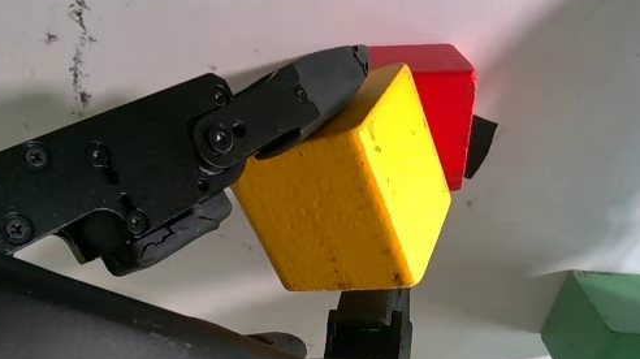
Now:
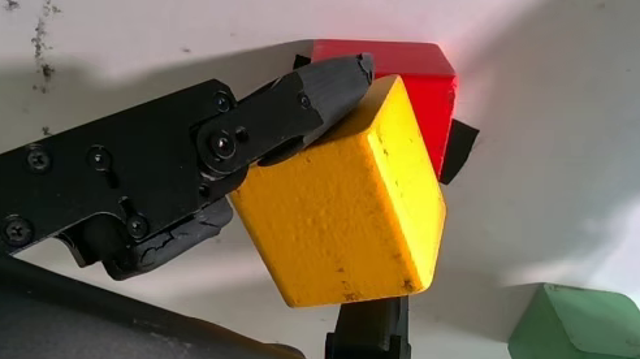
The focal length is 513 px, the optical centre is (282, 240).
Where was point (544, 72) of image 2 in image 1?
[557, 64]
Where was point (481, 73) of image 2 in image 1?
[499, 72]
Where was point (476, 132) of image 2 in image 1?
[495, 125]
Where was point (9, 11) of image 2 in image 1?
[49, 44]
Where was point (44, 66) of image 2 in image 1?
[82, 93]
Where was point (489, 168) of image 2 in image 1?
[511, 160]
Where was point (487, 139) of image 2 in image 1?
[506, 133]
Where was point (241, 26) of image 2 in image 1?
[265, 42]
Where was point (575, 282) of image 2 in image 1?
[605, 268]
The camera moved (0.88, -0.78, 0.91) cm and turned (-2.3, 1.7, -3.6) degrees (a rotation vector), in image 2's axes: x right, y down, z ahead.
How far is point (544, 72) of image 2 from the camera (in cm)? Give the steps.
Match in image 1: (557, 64)
Lens distortion: small
With the camera's turn undone = (557, 64) rotated by (2.3, -1.7, 3.6) degrees = (552, 61)
Shift in y = 61 - 72 = -11 px
Pixels from centre = 61 - 240 = -179 px
Depth = (focal length * move down - pixels from centre * move ahead) / shift = (513 * (-0.78) - (-179) * 0.91) / (-11) = (-400.14 - (-162.89)) / (-11) = -237.25 / (-11) = 21.6 cm
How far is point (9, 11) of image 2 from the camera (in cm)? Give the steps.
Match in image 1: (49, 44)
Lens distortion: small
With the camera's turn undone = (49, 44) rotated by (2.3, -1.7, 3.6) degrees = (40, 2)
Shift in x = 40 - 9 = 31 px
Pixels from centre = 40 - 282 = -242 px
Depth = (focal length * move right - pixels from centre * move ahead) / shift = (513 * 0.88 - (-242) * 0.91) / 31 = (451.44 - (-220.22)) / 31 = 671.66 / 31 = 21.7 cm
